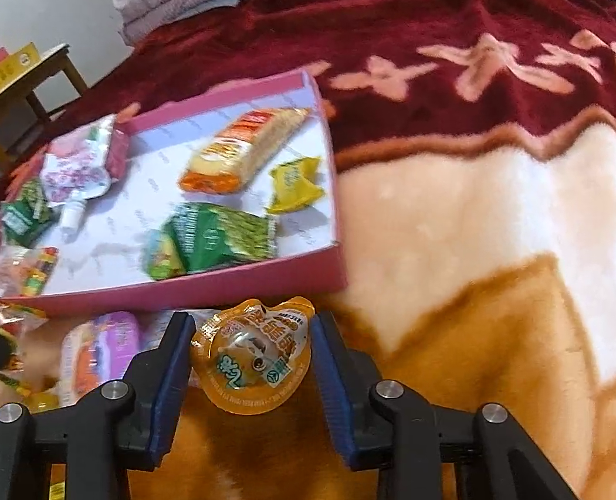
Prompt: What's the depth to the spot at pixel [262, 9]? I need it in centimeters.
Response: 56.5 cm

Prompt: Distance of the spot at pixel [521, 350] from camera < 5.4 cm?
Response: no

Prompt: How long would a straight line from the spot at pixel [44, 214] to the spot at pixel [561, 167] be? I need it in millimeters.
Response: 379 mm

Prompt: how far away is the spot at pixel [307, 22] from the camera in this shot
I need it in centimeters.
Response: 46.6 cm

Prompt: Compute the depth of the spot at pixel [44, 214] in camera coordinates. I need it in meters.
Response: 0.234 m

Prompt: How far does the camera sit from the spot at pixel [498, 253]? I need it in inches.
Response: 6.0 in

